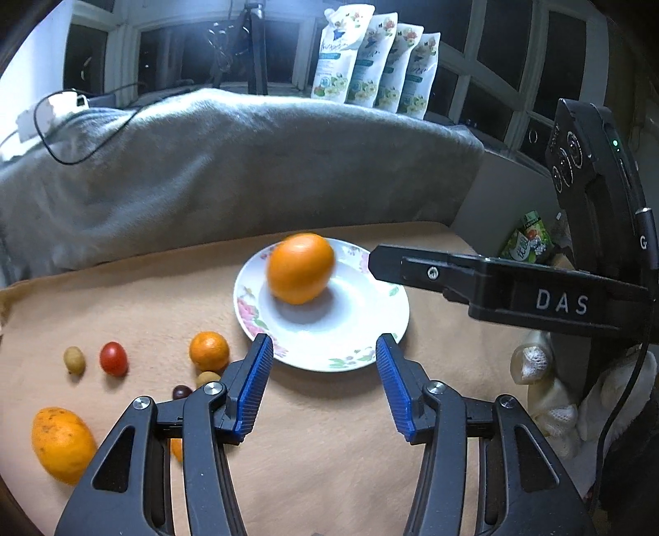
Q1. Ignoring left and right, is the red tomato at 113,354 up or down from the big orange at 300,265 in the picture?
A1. down

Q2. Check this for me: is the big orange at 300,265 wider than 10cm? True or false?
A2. False

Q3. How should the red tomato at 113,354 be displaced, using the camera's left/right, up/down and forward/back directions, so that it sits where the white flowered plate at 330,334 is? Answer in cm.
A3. right: 20.0, up: 1.4, forward: 8.5

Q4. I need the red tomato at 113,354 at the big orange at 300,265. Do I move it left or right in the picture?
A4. right

